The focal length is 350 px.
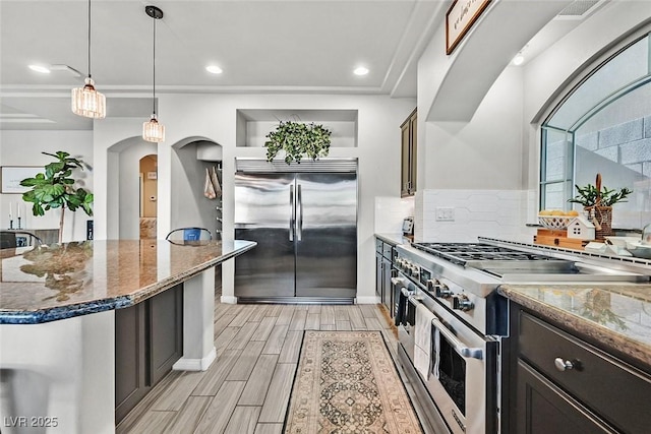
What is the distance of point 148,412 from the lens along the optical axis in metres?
2.01

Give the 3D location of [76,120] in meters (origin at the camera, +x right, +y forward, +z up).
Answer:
(-4.13, 5.81, 1.60)

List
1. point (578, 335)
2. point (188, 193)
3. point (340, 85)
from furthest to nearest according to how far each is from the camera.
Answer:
point (188, 193), point (340, 85), point (578, 335)

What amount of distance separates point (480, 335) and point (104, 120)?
20.0 ft

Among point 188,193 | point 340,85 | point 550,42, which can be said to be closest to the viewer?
point 550,42

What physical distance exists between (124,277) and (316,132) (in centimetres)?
338

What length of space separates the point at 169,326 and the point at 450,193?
2.46m

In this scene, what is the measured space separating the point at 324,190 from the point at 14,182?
6.05m

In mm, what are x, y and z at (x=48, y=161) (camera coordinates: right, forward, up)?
(-5099, 6445, 1029)

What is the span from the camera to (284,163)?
4.31 m

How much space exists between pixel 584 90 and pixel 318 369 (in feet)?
9.13

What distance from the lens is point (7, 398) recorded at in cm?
126

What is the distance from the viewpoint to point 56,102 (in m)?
4.90

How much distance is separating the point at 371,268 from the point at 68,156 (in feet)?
18.4

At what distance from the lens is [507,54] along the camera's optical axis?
2.39m

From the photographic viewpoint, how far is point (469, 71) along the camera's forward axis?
257 cm

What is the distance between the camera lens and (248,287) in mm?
4383

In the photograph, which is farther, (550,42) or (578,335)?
(550,42)

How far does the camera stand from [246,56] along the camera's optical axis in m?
3.56

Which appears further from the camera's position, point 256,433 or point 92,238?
point 92,238

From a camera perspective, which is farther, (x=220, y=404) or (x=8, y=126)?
(x=8, y=126)

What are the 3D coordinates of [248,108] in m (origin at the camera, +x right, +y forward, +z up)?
(-1.01, 4.59, 1.42)

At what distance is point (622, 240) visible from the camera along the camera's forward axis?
1.62 meters
